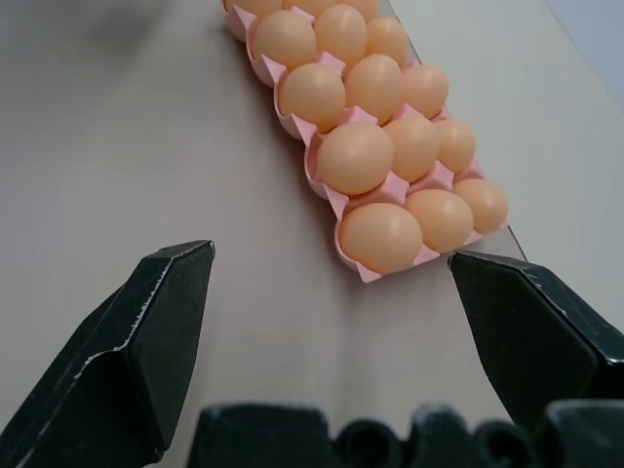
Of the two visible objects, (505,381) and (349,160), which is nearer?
(505,381)

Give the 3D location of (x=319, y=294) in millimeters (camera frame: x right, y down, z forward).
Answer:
(7, 34, 211)

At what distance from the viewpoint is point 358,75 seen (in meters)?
0.252

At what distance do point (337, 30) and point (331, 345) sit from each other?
0.207 m

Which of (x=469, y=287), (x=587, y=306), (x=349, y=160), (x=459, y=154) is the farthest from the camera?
(x=459, y=154)

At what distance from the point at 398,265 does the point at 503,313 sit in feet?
0.413

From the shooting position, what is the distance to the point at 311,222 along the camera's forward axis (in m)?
0.234

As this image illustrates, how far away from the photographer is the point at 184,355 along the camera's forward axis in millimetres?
79

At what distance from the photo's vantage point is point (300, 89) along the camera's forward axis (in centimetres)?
22.0

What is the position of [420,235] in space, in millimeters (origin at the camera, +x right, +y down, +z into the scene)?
(62, 1, 209)

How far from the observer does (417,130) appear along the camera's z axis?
0.238 m

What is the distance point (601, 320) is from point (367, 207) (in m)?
0.152

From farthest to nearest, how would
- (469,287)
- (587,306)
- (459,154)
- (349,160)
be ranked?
(459,154) > (349,160) > (469,287) > (587,306)

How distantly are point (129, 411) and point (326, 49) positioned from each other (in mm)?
258

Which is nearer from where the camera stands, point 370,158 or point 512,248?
point 370,158

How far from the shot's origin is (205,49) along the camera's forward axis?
261mm

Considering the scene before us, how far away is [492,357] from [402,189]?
0.157 m

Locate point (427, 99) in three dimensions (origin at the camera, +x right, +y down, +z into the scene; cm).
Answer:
(8.7, -9.6, 27.6)

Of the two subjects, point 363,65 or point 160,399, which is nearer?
point 160,399

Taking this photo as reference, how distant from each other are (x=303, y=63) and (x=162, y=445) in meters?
0.227

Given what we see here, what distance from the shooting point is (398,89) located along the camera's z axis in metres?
0.257

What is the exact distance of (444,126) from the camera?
263mm

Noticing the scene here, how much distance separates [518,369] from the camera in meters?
0.074
